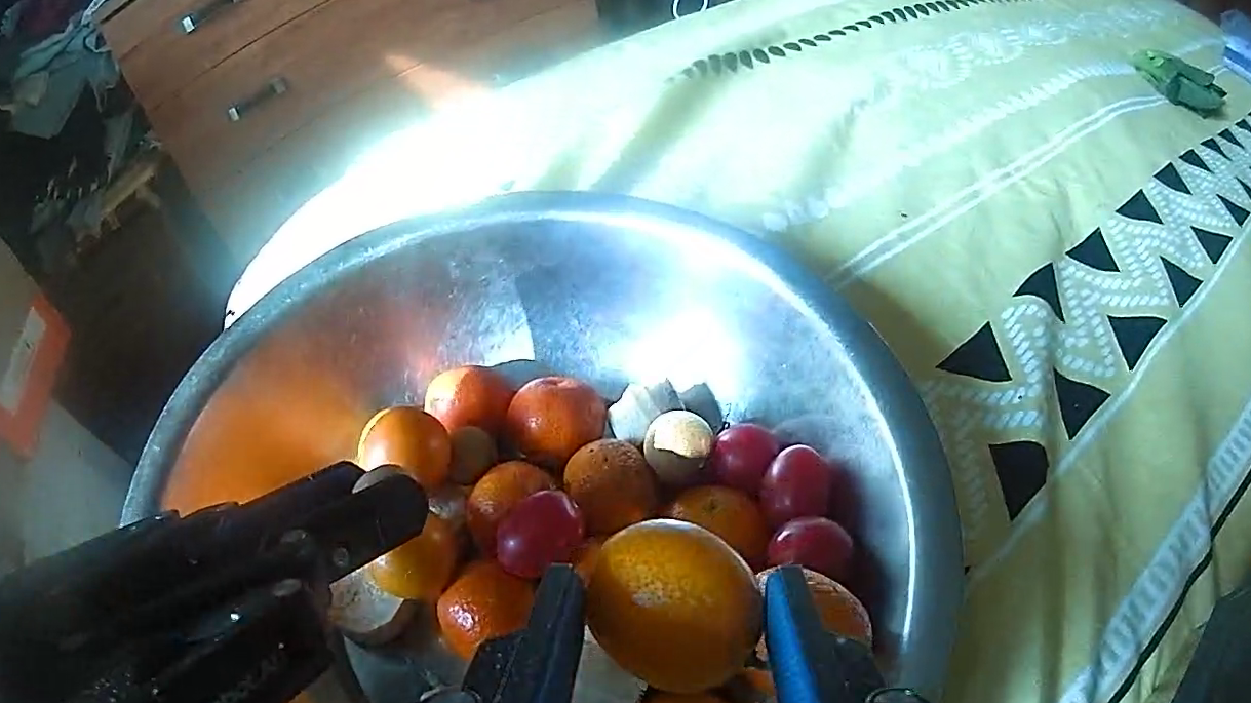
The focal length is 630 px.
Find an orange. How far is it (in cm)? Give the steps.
Location: (671, 592)
Endpoints: (595, 566), (753, 645)
Size in pixels = sqrt((753 - 595)^2 + (645 - 566)^2) = 177 px
Physical size: about 3.3 cm
Depth = focal length * physical size / size in pixels = 630 * 3.3 / 177 = 11.7 cm
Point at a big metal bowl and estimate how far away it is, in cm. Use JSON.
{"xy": [614, 291], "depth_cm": 25.9}
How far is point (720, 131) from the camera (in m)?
0.388
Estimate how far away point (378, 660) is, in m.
0.216
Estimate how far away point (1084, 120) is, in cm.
37.2
